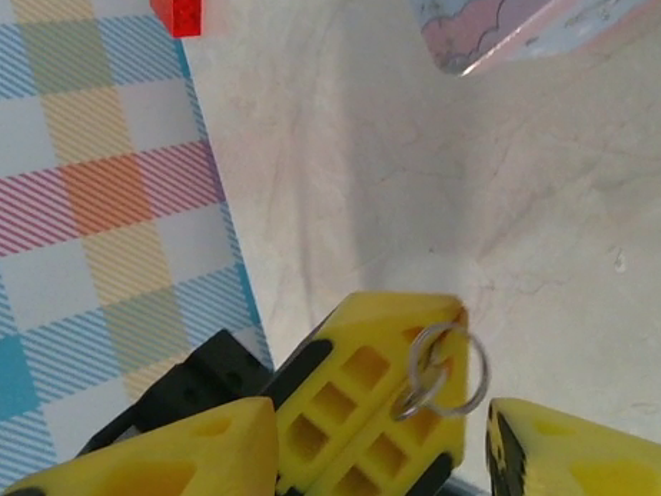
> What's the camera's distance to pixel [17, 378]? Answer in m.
approx. 0.654 metres
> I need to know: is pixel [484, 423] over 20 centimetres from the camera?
yes
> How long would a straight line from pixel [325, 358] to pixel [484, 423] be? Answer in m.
approx. 0.263 metres
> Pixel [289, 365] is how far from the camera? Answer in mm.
approx. 149 millimetres
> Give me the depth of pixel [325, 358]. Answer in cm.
approx. 14.9 centimetres
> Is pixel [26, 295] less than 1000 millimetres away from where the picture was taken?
yes
